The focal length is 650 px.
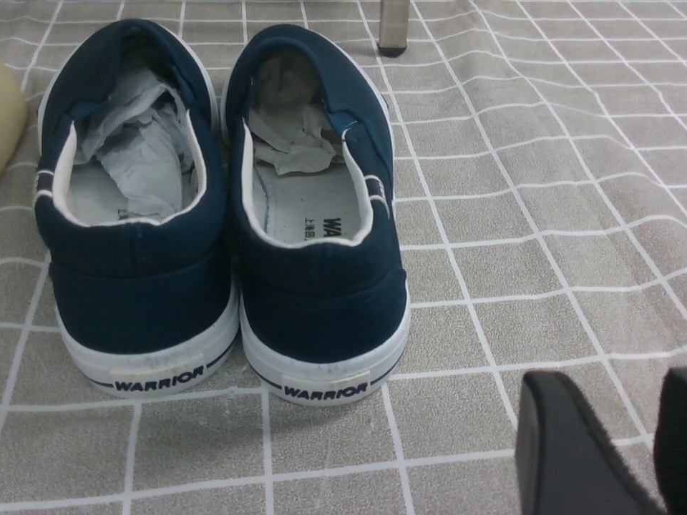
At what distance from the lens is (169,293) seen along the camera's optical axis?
22.7 cm

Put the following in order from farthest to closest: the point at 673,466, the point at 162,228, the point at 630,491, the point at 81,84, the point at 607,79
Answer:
the point at 607,79, the point at 81,84, the point at 162,228, the point at 673,466, the point at 630,491

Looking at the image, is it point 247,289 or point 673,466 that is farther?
point 247,289

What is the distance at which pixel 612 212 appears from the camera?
0.360m

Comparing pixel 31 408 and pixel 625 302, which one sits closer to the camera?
pixel 31 408

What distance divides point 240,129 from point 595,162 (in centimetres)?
23.0

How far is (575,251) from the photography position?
33.4 cm

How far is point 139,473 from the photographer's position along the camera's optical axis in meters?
0.232

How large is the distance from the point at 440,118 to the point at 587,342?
193 mm

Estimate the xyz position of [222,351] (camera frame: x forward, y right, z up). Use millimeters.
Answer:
(258, -48, -38)

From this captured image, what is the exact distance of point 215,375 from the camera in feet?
0.868

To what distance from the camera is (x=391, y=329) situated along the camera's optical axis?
241mm

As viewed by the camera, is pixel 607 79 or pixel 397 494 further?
pixel 607 79

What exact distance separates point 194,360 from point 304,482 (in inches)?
2.43

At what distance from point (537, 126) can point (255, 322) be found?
10.39 inches

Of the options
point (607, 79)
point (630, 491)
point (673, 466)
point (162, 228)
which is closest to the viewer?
point (630, 491)

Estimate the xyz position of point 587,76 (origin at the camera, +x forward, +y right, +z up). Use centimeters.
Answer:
(48.1, 18.0, 13.4)

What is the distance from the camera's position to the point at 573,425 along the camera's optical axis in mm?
96

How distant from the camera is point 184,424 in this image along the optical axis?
24.8cm

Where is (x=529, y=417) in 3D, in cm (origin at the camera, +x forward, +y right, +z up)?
(10.8, 3.1, -2.7)

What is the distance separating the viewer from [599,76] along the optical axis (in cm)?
48.2

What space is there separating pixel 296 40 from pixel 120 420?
17.4 cm

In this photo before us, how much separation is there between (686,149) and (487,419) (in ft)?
0.850
